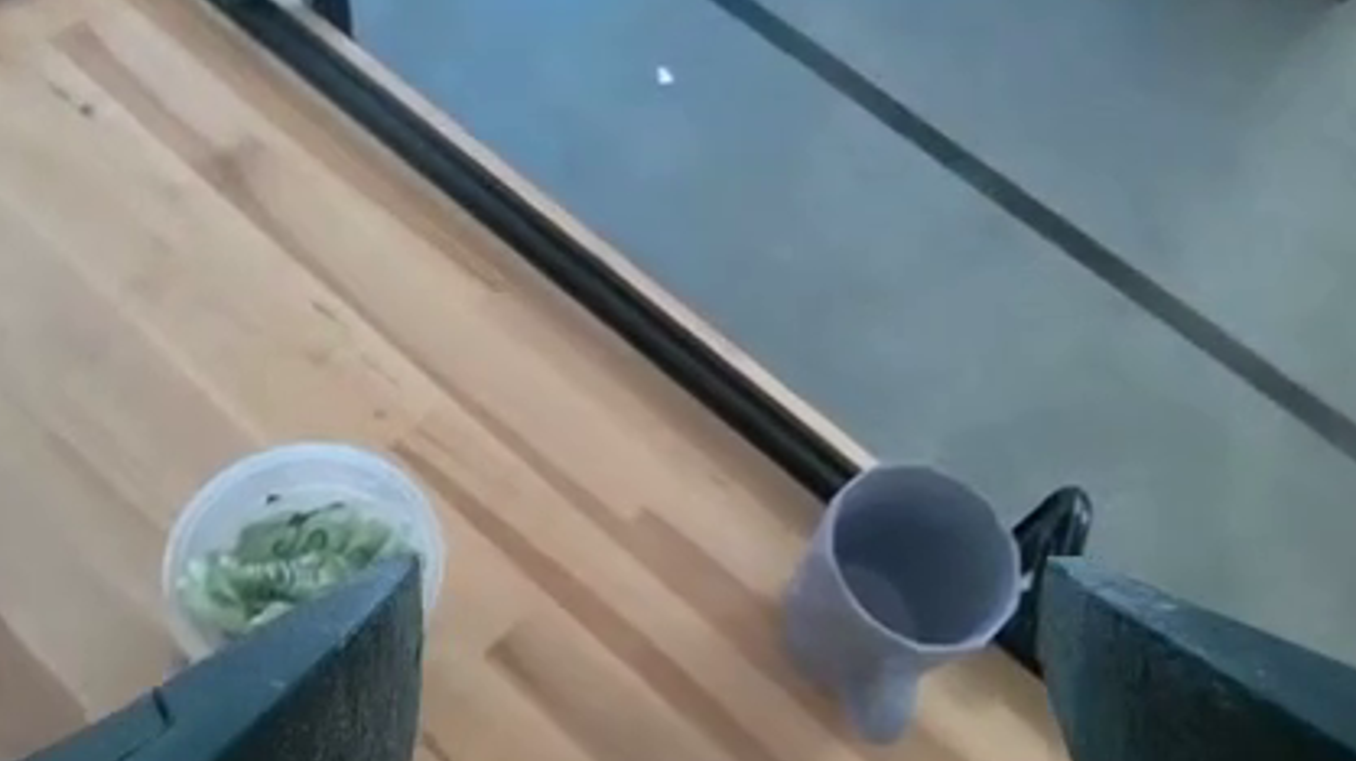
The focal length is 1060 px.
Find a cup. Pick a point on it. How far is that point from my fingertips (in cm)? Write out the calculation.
Where the fingertips would meet: at (752, 596), depth ≈ 10.9 cm
Cup: at (902, 596), depth ≈ 50.9 cm
Forward = object depth - fingertip depth = 50.9 - 10.9 = 40.0 cm
Right of the fingertips ≈ 11.1 cm
Down from the fingertips ≈ 6.8 cm
Straight-line distance = √(forward² + right² + down²) = √(40.0² + 11.1² + 6.8²) = 42.1 cm
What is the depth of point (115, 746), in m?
0.07
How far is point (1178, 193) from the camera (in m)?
2.05
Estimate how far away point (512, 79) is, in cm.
188.2
